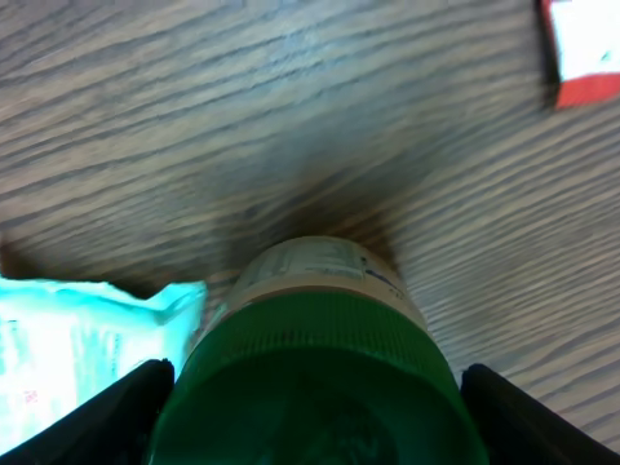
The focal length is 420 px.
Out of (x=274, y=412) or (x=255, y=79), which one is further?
(x=255, y=79)

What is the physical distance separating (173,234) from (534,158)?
132mm

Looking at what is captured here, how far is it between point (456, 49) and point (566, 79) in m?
0.036

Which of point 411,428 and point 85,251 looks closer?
point 411,428

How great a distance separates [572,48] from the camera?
12.6 cm

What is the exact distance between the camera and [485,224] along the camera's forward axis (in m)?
0.151

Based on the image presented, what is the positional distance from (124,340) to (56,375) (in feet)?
0.096

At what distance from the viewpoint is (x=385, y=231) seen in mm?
152

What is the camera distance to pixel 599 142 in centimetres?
14.5

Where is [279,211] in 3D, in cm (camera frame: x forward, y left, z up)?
(15.1, 1.1, 0.8)

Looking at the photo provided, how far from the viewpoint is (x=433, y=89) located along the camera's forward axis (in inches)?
5.59

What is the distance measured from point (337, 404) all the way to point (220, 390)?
2.0 centimetres

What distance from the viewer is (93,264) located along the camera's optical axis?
0.156 metres

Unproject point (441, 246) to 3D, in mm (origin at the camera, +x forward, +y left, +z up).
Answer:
(153, -48, -5)

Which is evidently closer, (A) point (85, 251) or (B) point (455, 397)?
(B) point (455, 397)

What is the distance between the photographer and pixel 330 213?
151mm

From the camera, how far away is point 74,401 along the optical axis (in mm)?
142

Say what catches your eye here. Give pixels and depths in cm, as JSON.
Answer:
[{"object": "green cap", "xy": [311, 388], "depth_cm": 7.1}]
